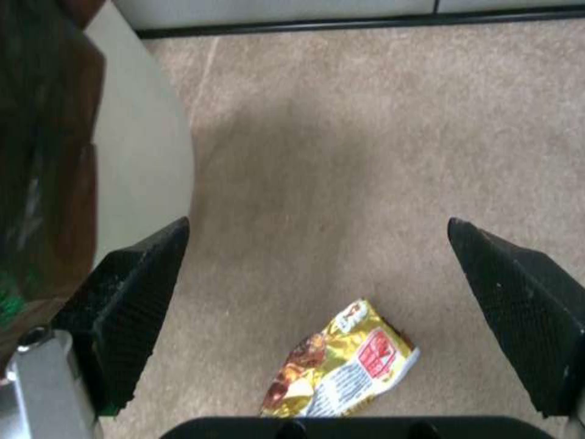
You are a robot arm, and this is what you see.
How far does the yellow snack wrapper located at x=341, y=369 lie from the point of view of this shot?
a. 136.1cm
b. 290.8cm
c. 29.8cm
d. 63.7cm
c
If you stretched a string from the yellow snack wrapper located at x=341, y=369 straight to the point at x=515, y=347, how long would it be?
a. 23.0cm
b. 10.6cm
a
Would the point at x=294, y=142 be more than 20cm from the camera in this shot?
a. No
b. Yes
b
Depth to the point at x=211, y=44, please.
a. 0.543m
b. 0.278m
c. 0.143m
a
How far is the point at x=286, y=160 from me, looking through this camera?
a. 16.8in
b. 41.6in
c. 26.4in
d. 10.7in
a
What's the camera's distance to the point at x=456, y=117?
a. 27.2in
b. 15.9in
b
